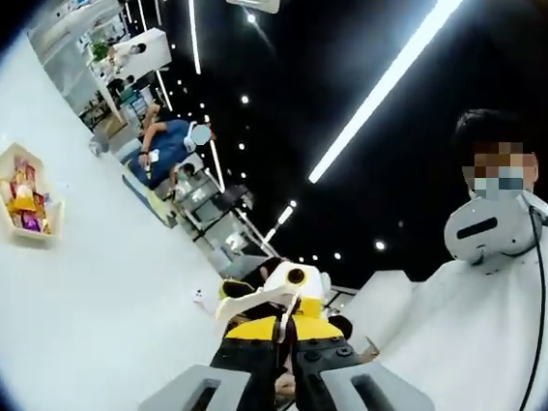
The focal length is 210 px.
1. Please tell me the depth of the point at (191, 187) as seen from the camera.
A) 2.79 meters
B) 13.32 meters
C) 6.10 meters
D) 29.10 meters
C)
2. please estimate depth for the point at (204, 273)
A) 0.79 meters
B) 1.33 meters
B)
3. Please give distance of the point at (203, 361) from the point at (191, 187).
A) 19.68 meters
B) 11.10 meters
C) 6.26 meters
C)
